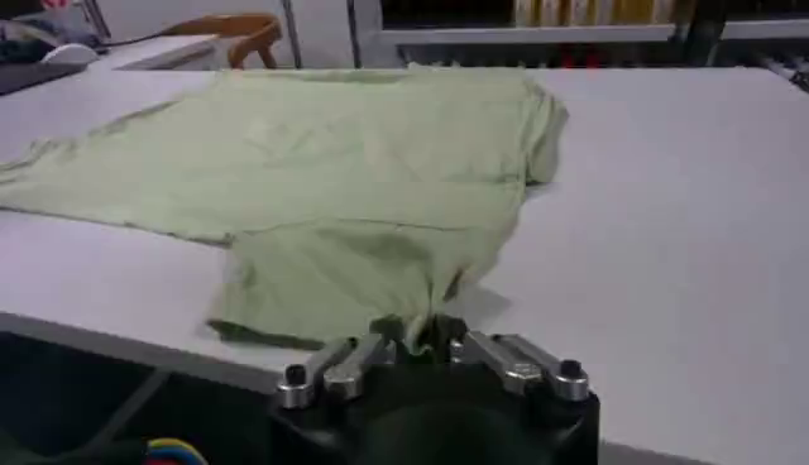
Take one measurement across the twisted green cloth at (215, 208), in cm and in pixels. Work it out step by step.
Real size ≈ 43.6 cm
Edge pixels: (34, 212), (520, 202)
Size in the image = √((520 − 34)² + (212 − 202)²) = 486 px
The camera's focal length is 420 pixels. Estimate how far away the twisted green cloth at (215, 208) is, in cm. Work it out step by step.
Depth = focal length × real size ÷ size in the image = 420 × 43.6 ÷ 486 = 37.7 cm
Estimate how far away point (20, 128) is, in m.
0.593
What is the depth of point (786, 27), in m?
1.048
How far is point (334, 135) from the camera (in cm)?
47.7
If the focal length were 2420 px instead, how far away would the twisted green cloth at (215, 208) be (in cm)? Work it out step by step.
Depth = focal length × real size ÷ size in the image = 2420 × 43.6 ÷ 486 = 217.1 cm
